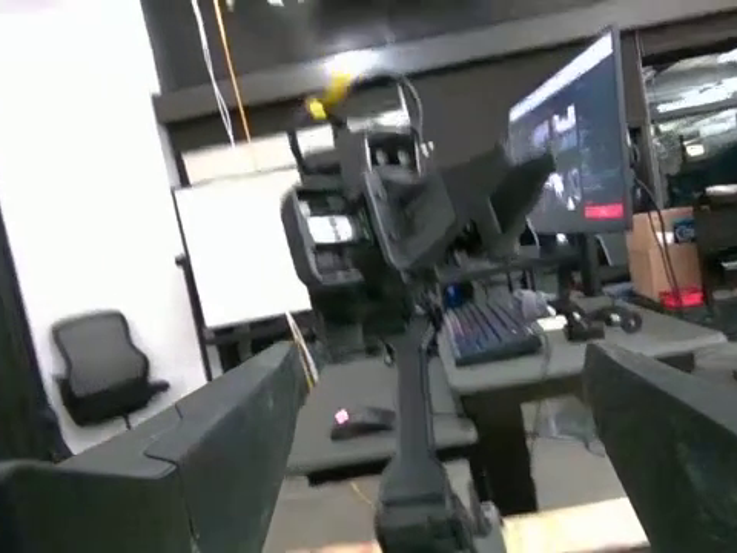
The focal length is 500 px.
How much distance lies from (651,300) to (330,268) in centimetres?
214.7

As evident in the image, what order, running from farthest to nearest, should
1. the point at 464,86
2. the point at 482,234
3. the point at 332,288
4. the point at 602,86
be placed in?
the point at 464,86 > the point at 602,86 > the point at 482,234 > the point at 332,288

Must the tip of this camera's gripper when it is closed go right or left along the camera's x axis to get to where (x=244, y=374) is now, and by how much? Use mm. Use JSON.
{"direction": "left", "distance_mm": 40}

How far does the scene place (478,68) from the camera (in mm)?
3328

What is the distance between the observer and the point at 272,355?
0.095 m

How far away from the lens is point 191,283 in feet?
10.565

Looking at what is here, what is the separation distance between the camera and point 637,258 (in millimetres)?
2110

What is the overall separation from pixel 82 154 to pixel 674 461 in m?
3.962

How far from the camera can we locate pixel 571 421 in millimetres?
2683

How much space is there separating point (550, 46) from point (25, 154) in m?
3.539

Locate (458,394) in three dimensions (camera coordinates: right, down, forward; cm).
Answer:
(14.9, 19.2, 80.9)

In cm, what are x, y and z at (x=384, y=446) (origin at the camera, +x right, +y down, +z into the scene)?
(2.8, 27.9, 82.1)

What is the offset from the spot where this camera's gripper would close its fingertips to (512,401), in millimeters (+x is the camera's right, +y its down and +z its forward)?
(216, 186, 689)

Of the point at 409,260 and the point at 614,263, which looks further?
the point at 614,263

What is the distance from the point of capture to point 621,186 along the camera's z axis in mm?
767

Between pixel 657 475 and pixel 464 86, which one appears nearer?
pixel 657 475

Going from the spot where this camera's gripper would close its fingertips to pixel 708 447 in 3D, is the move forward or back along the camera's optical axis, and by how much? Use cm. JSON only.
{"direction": "back", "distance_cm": 4.2}

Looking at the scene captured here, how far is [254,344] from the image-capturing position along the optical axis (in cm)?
345.6

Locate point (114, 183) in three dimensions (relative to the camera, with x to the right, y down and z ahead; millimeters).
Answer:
(-1685, -620, 3442)

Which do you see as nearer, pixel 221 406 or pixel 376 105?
pixel 221 406

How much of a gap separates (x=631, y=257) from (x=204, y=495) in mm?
2417

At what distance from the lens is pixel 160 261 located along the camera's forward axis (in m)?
3.445

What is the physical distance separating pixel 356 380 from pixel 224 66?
2.993 m

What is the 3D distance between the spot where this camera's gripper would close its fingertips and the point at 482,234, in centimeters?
18.8

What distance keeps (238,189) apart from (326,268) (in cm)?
303.1

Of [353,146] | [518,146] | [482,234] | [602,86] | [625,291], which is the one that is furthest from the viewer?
[625,291]

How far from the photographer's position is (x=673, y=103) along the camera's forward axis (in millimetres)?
3253
